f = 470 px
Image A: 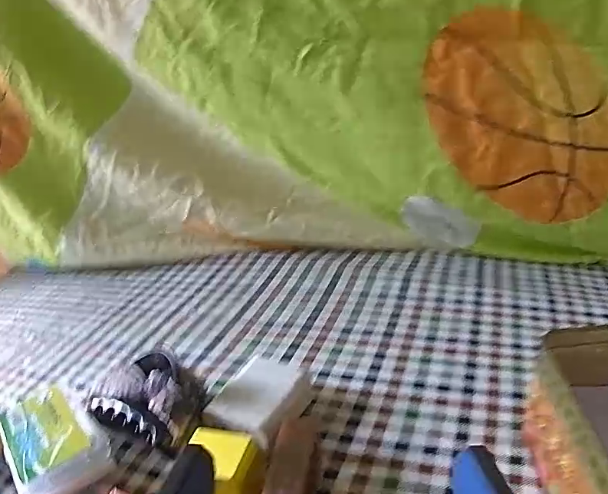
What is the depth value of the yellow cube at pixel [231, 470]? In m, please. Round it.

About 0.17 m.

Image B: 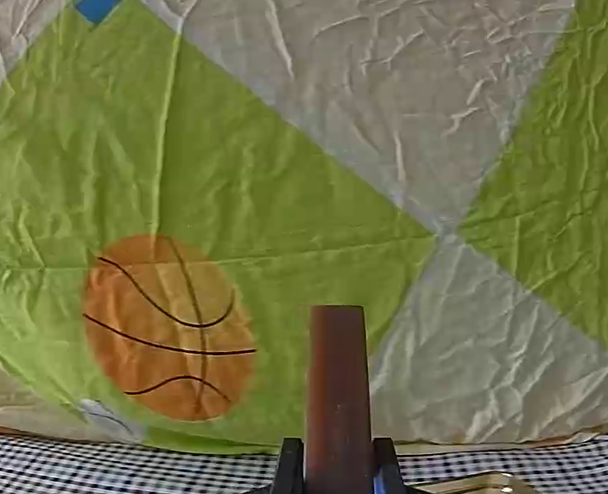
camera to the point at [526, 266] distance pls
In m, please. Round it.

About 0.40 m.

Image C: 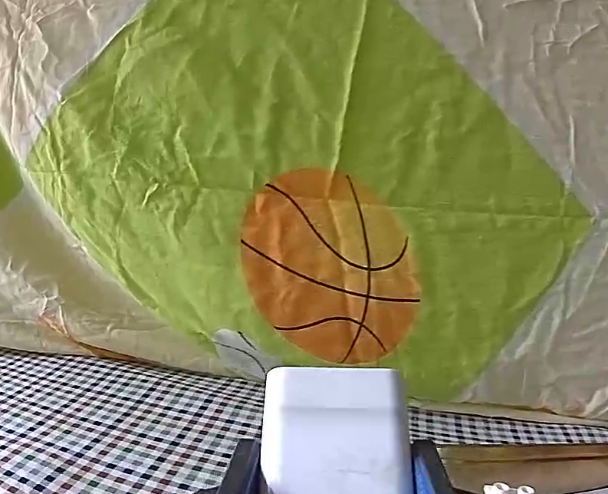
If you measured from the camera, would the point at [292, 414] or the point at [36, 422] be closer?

The point at [292, 414].

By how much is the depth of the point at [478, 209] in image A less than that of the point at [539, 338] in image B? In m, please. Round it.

0.06 m.

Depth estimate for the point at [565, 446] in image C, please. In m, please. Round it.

About 0.27 m.

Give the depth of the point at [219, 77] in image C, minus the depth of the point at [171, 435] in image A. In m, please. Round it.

0.18 m.

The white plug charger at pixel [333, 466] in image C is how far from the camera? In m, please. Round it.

About 0.10 m.

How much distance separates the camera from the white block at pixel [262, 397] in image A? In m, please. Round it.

About 0.22 m.

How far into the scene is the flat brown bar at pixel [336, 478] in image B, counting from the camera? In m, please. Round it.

About 0.10 m.

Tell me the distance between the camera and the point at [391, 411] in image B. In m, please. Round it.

About 0.40 m.

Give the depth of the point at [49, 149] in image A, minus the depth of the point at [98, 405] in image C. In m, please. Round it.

0.07 m.

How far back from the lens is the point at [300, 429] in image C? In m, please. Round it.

About 0.11 m.

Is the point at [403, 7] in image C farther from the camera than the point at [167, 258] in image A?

Nope.

